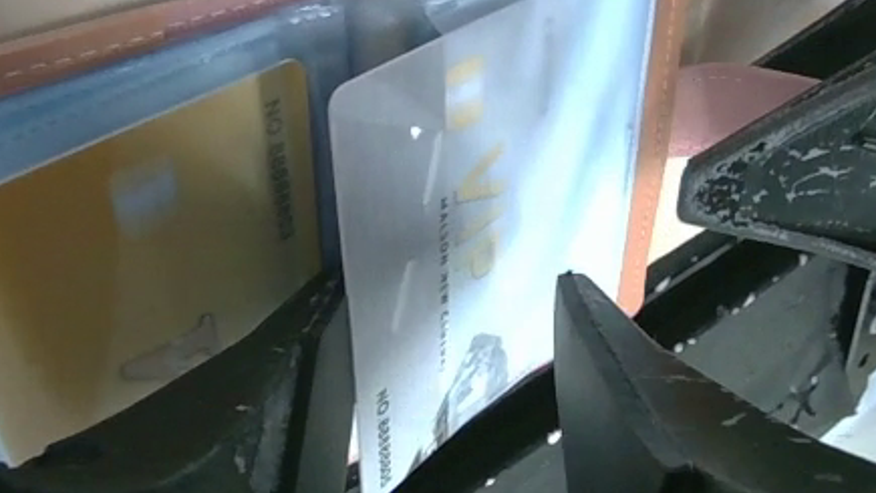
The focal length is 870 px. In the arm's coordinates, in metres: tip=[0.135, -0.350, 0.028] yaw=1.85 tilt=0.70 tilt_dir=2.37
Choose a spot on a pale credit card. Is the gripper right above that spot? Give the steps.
Pale credit card: pixel (486, 127)
Where the gripper would land: (430, 279)
Gap right in the picture: about 0.013 m
Gap up in the picture: about 0.025 m
Picture right, in the arm's axes = (cos(yaw), sin(yaw)) = (cos(1.85), sin(1.85)) = (-0.276, 0.961)
Picture up, in the arm's axes = (-sin(yaw), cos(yaw)) = (-0.961, -0.276)
Move = gap right * picture right + gap up * picture up = 0.013 * (-0.276, 0.961) + 0.025 * (-0.961, -0.276) = (-0.028, 0.006) m
Target = tip + move = (0.135, -0.350) + (-0.028, 0.006) = (0.107, -0.344) m
Distance to move = sqrt((-0.028)^2 + 0.006^2) = 0.029 m
Lined up (within 0.02 m)? 0.029 >= 0.02, so no
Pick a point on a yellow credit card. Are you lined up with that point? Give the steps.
Yellow credit card: pixel (117, 262)
Where the gripper would land: (430, 279)
Gap right in the picture: about -0.049 m
Gap up in the picture: about 0.021 m
Picture right, in the arm's axes = (cos(yaw), sin(yaw)) = (cos(1.85), sin(1.85)) = (-0.276, 0.961)
Picture up, in the arm's axes = (-sin(yaw), cos(yaw)) = (-0.961, -0.276)
Move = gap right * picture right + gap up * picture up = -0.049 * (-0.276, 0.961) + 0.021 * (-0.961, -0.276) = (-0.007, -0.053) m
Target = tip + move = (0.135, -0.350) + (-0.007, -0.053) = (0.128, -0.403) m
Distance to move = sqrt((-0.007)^2 + (-0.053)^2) = 0.053 m
Lined up (within 0.02 m)? 0.053 >= 0.02, so no
